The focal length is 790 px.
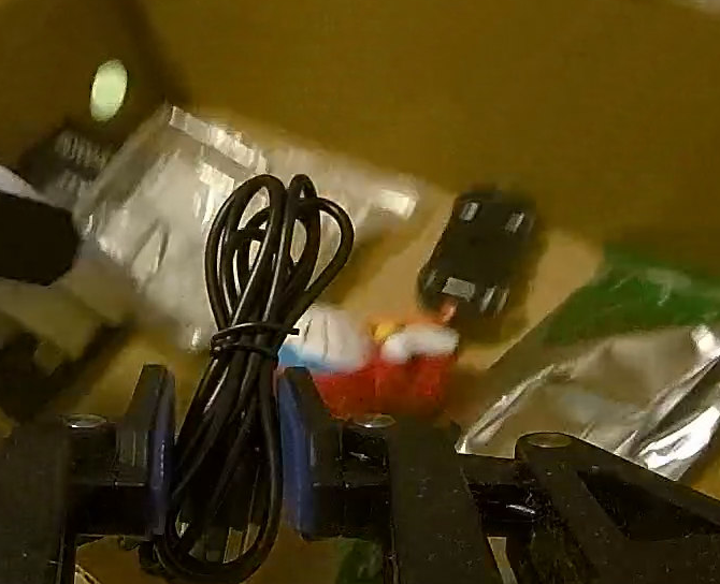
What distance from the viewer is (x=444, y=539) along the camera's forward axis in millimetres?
75

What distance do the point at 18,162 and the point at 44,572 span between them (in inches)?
12.95

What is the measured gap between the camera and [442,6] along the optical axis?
0.883 feet

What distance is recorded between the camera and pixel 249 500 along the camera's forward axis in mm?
136

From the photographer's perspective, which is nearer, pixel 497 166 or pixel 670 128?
pixel 670 128

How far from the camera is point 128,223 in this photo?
0.297m

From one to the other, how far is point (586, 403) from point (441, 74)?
134 mm

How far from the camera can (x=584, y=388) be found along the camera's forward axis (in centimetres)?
24.5

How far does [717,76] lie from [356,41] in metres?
0.144

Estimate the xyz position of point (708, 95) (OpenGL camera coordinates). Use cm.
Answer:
(11.2, 5.8, -23.2)

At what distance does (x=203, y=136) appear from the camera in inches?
12.25

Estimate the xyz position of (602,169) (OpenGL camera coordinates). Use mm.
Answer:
(91, 43, -287)

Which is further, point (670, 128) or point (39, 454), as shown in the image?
point (670, 128)

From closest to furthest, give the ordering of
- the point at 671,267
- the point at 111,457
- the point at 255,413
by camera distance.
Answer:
the point at 111,457 → the point at 255,413 → the point at 671,267

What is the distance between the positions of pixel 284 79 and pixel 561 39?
0.144 meters

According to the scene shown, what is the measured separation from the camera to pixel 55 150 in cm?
35.0

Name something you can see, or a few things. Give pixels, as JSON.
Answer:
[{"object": "coiled black cable", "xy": [260, 311]}]

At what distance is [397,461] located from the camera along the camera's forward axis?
0.300 feet
